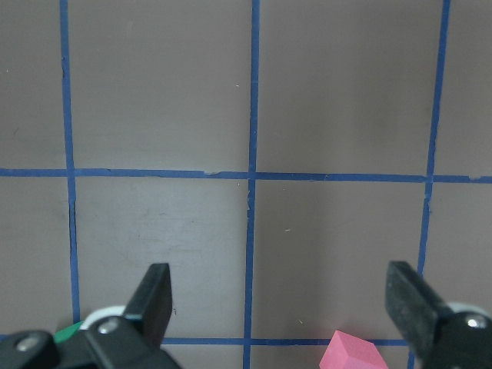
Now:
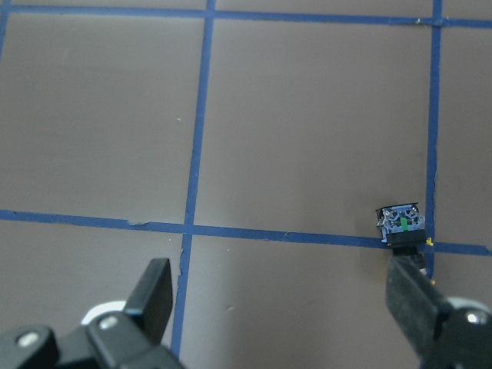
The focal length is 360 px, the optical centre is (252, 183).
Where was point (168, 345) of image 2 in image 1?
[243, 259]
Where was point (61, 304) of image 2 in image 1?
[158, 237]
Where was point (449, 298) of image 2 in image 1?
[440, 213]
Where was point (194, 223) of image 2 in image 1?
[257, 170]
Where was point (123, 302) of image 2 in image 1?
[206, 232]
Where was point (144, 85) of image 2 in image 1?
[204, 57]
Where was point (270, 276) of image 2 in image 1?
[316, 206]
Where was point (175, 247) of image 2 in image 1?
[243, 190]
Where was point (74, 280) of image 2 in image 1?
[166, 219]
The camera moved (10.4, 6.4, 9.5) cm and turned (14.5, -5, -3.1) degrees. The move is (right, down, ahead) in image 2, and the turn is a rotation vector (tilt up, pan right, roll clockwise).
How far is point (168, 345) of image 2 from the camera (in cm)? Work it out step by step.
In image 1: (243, 259)
Lens distortion: small
With the camera's turn undone = (243, 259) rotated by (-14.5, 5, 3.1) degrees = (268, 362)
Parallax in x = 268 − 168 = 100 px
Pixels from centre = 268 − 252 = 16 px
Depth = (focal length × move right − pixels from centre × move ahead) / parallax = (360 × 10.4 − 16 × 9.5) / 100 = (3744 − 152) / 100 = 3592 / 100 = 35.9 cm
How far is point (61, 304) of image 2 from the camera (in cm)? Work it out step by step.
In image 1: (158, 237)
Lens distortion: small
With the camera's turn undone = (158, 237) rotated by (-14.5, 5, 3.1) degrees = (180, 329)
Parallax in x = 180 − 61 = 119 px
Pixels from centre = 180 − 252 = -72 px
Depth = (focal length × move right − pixels from centre × move ahead) / parallax = (360 × 10.4 − (-72) × 9.5) / 119 = (3744 − (-684)) / 119 = 4428 / 119 = 37.2 cm
